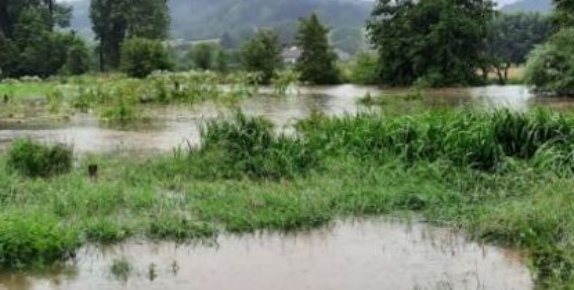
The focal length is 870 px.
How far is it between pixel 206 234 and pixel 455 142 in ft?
13.0

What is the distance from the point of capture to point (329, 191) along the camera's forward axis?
9223mm

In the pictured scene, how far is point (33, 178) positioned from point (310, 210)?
3.49 metres

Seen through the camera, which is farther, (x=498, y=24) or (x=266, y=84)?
(x=498, y=24)

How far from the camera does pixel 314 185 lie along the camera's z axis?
9588 mm

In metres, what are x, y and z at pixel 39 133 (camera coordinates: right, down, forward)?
(-4.98, -0.24, 17.41)

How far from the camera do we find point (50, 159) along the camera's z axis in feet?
34.5

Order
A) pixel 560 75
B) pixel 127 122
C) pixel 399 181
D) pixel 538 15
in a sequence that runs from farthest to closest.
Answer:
pixel 538 15, pixel 560 75, pixel 127 122, pixel 399 181

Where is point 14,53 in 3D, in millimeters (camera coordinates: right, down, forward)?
(-16618, -5607, 52801)

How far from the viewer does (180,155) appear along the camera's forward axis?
37.0 ft

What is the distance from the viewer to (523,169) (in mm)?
9726

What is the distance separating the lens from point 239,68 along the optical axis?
48.4 m

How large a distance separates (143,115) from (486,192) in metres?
14.0

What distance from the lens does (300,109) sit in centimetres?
2393

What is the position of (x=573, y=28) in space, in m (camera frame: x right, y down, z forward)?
(9.73, -3.97, 29.65)

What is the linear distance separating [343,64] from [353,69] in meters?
4.35

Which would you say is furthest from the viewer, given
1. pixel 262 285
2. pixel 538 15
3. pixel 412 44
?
pixel 538 15

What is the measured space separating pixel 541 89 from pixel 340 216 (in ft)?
76.4

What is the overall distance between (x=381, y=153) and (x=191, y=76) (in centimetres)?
1734

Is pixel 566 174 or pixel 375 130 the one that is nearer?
pixel 566 174

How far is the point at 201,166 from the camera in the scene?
34.8ft

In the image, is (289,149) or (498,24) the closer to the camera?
(289,149)

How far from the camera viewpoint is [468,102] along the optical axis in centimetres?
2452
